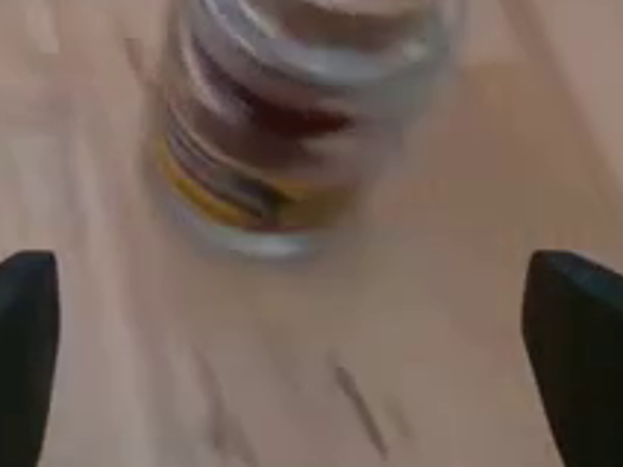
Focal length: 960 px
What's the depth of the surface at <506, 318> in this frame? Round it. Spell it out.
seventeen centimetres
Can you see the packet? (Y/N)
N
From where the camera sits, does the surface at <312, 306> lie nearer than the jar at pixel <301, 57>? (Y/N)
N
